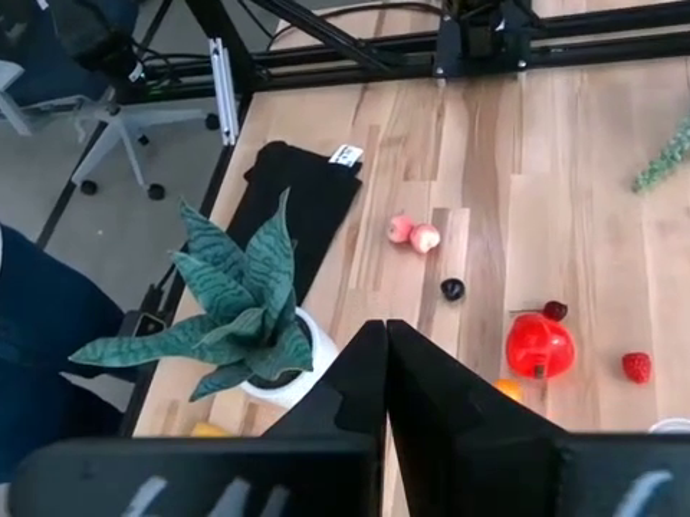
(1) Measure pixel (x=55, y=88) to pixel (x=279, y=122), straight line.
A: 131.1 centimetres
B: 15.6 centimetres
C: 31.7 centimetres
D: 64.4 centimetres
Solution: A
(2) In this photo, does pixel (x=153, y=23) lie less than 460 centimetres from the point the shot was taken from?
A: No
B: Yes
Solution: B
(3) So which is further, pixel (x=413, y=473) or pixel (x=279, y=122)?
A: pixel (x=279, y=122)
B: pixel (x=413, y=473)
Solution: A
(4) What distance separates pixel (x=283, y=151) from the camera?
A: 15.4 centimetres
B: 7.6 centimetres
C: 64.3 centimetres
D: 31.5 centimetres
Solution: C
